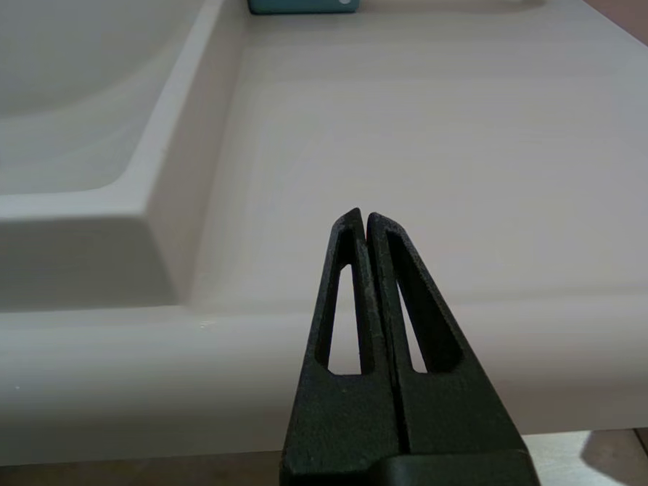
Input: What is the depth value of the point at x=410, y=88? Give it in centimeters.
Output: 36.4 centimeters.
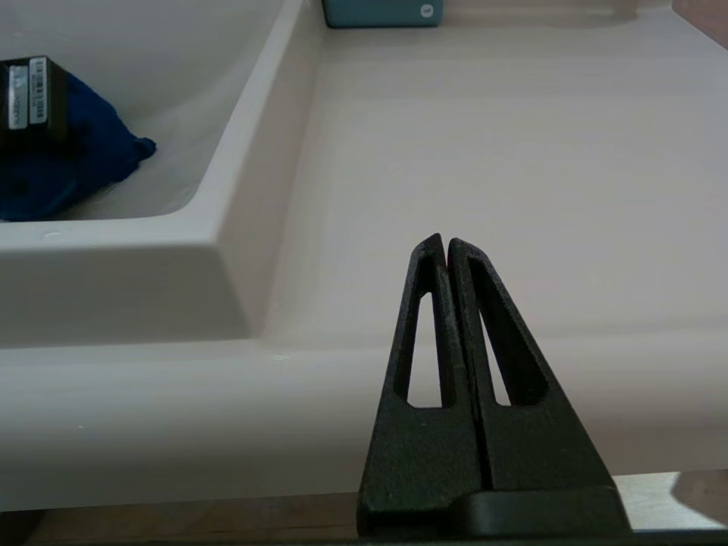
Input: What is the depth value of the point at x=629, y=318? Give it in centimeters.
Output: 21.0 centimeters.
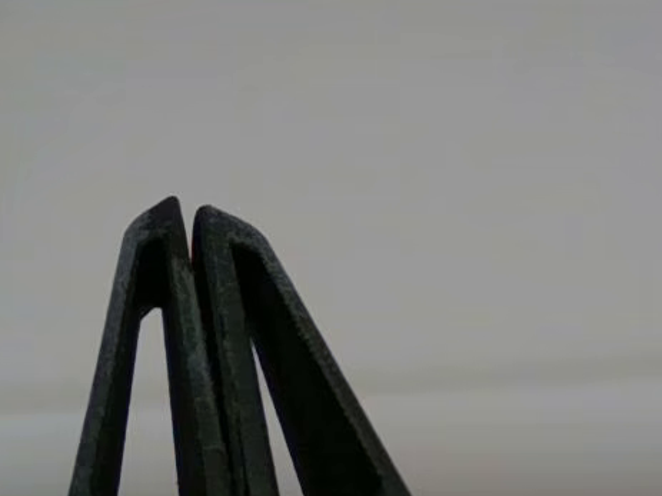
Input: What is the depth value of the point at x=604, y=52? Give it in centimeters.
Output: 34.3 centimeters.
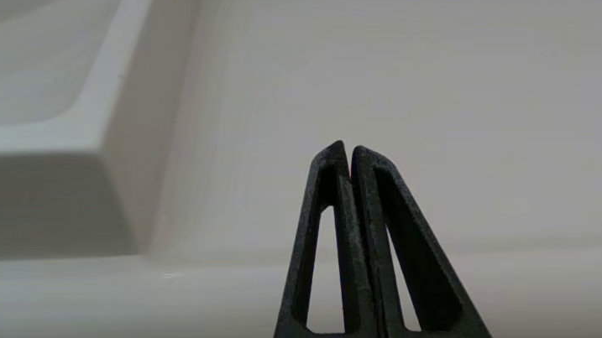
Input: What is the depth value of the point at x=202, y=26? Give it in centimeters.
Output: 34.9 centimeters.
